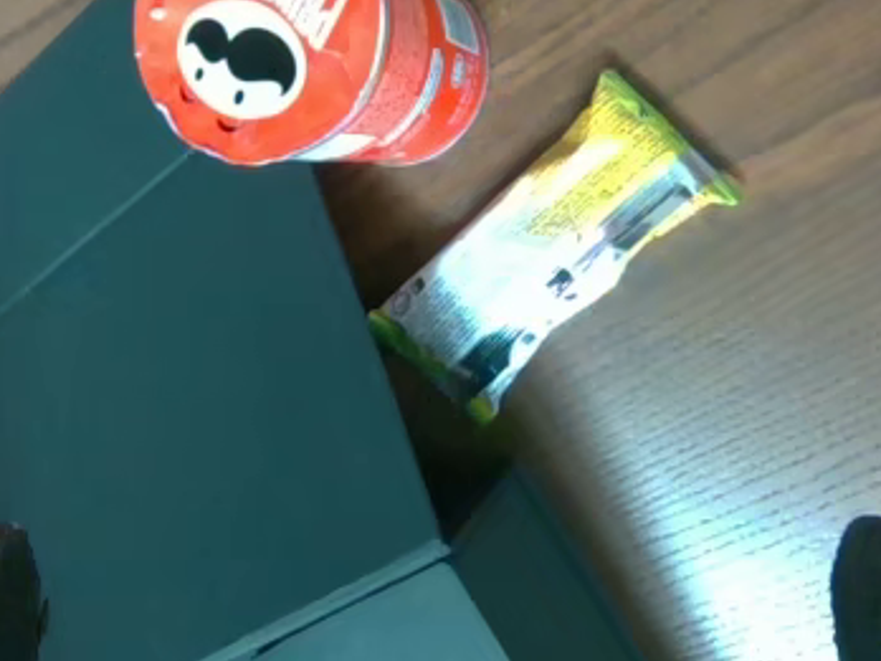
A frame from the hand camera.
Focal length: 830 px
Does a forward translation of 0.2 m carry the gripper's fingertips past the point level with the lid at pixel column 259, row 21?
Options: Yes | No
Yes
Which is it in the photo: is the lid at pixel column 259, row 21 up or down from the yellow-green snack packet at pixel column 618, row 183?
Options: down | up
up
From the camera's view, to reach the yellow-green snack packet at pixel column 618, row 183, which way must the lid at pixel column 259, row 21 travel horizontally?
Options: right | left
right
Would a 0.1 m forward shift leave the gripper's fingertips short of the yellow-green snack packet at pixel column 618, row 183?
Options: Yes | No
Yes
